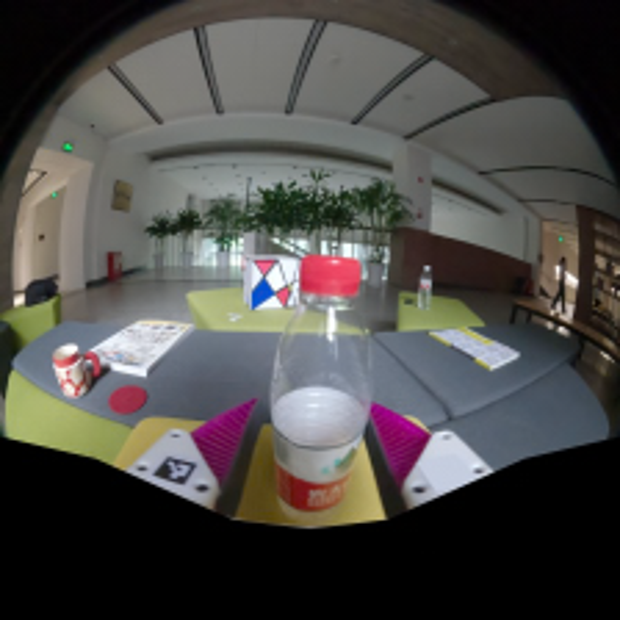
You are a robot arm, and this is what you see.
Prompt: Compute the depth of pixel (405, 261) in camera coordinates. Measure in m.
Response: 4.46

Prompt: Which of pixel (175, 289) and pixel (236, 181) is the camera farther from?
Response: pixel (236, 181)

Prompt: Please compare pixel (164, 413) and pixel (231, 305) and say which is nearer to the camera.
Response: pixel (164, 413)

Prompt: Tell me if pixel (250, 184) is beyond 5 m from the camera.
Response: yes

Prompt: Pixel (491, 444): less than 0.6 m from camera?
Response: yes

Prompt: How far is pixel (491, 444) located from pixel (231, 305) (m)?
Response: 1.04

